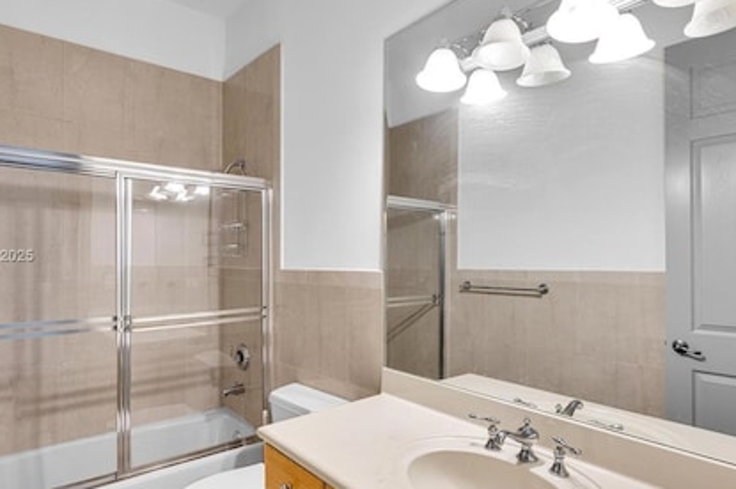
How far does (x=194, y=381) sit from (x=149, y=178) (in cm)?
110

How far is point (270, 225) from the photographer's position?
2.34m

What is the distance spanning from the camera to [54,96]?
2302 mm

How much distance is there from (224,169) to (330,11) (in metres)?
1.24

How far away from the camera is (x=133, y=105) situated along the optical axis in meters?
2.53

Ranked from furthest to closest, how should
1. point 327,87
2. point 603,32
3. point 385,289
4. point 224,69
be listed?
point 224,69
point 327,87
point 385,289
point 603,32

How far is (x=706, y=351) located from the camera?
90 cm

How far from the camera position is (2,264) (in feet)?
6.74

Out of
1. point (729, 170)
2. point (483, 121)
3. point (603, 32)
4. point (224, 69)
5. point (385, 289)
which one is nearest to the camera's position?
point (729, 170)

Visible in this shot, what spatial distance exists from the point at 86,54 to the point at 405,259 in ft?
6.86

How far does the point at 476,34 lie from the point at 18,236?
2.17 metres

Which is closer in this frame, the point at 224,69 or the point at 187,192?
the point at 187,192

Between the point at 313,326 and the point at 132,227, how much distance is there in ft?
3.25

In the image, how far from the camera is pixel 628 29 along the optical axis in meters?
1.03

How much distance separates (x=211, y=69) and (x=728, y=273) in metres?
2.80

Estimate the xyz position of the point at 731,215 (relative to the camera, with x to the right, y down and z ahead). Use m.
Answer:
(0.71, -0.06, 0.87)

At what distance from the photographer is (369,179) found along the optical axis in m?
1.73

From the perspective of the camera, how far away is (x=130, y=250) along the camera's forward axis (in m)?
2.12

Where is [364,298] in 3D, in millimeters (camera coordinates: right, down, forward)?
(-13, 212, 1720)

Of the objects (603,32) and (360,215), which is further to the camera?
(360,215)

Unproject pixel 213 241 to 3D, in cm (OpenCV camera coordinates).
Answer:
(-83, -1, 243)

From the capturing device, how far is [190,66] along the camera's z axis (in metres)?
2.73

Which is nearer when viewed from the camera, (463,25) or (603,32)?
(603,32)
